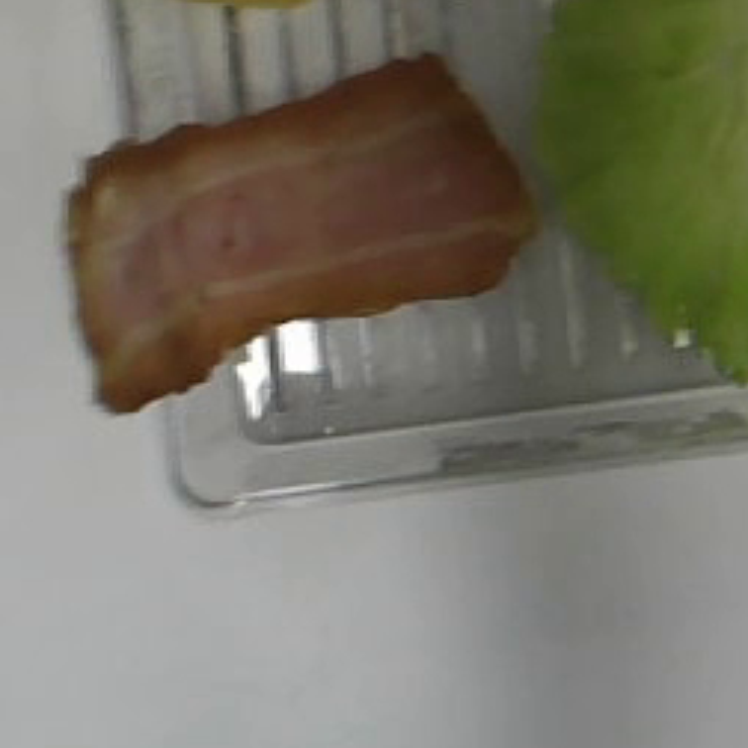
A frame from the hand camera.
Is the bacon more than 0.02 m in width? Return JSON.
Answer: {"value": true}
With the gripper camera fixed, should the tray at (547, 372) be shifted right or left to centre it horizontally? Return JSON.
Answer: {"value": "left"}
Relative position in the image: is the bacon right or left of the tray at (547, 372)? Return JSON.
Answer: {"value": "left"}
Ignoring left and right, is the tray at (547, 372) up or down from the bacon in the picture? Return JSON.
Answer: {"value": "down"}
